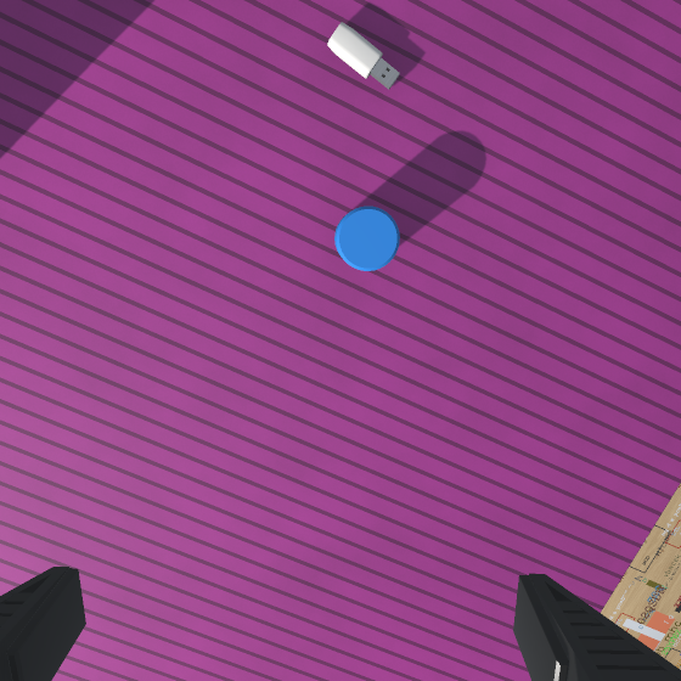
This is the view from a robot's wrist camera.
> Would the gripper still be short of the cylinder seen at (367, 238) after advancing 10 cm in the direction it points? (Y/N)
Y
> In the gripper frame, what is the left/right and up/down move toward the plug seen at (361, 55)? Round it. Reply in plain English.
Roughly 2 cm to the right and 14 cm up.
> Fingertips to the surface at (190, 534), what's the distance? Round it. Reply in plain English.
It's 23 cm.
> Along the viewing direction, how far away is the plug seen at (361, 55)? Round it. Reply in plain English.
26 cm.
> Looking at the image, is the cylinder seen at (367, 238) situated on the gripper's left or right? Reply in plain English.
It's right for the cylinder seen at (367, 238).
